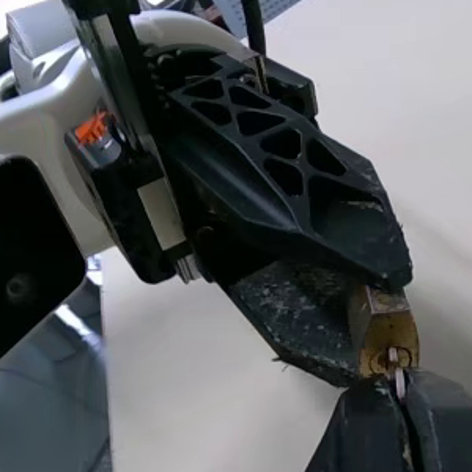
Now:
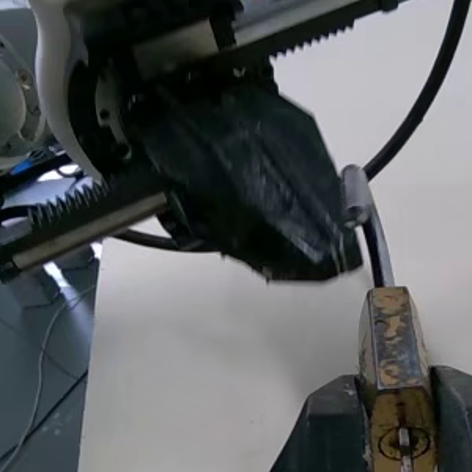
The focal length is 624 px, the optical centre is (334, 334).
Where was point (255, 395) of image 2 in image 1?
[273, 372]
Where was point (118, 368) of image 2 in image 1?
[136, 379]
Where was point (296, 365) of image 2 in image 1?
hidden
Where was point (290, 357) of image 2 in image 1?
hidden
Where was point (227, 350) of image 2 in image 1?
[238, 335]
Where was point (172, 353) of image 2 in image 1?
[185, 351]
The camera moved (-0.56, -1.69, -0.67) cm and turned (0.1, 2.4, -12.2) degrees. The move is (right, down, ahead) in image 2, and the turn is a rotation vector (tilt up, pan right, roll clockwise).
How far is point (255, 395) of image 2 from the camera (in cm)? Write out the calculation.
In image 1: (273, 372)
Lens distortion: small
Without the rotation = (273, 372) rotated by (-0.1, -2.4, 12.2) degrees = (240, 357)
Disparity in y = 357 - 395 = -38 px
Pixels from centre = 357 - 334 = 23 px
Depth = (focal length · move down - pixels from centre · move ahead) / disparity = (624 · (-1.69) - 23 · (-0.67)) / (-38) = (-1054.56 - (-15.41)) / (-38) = -1039.15 / (-38) = 27.3 cm
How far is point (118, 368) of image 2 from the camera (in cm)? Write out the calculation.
In image 1: (136, 379)
Lens distortion: small
Without the rotation = (136, 379) rotated by (-0.1, -2.4, 12.2) degrees = (102, 334)
Disparity in y = 334 - 368 = -34 px
Pixels from centre = 334 - 334 = 0 px
Depth = (focal length · move down - pixels from centre · move ahead) / disparity = (624 · (-1.69) - 0 · (-0.67)) / (-34) = (-1054.56 - 0) / (-34) = -1054.56 / (-34) = 31.0 cm
